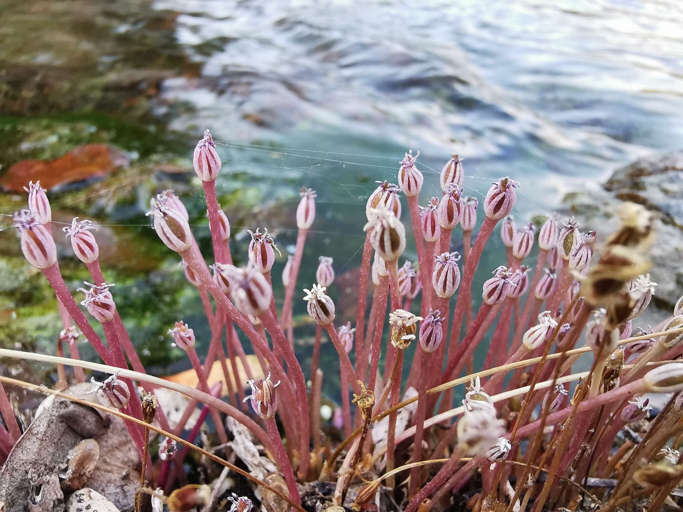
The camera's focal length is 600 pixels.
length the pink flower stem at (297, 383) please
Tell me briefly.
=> The true length of the pink flower stem at (297, 383), not its pixel size, is 19mm.
